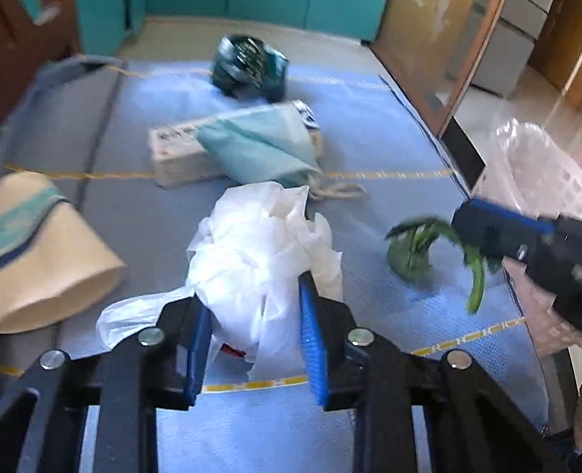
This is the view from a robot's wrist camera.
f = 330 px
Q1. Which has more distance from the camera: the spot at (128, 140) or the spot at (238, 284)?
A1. the spot at (128, 140)

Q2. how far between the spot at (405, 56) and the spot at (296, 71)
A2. 133.3 centimetres

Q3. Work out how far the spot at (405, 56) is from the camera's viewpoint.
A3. 137.2 centimetres

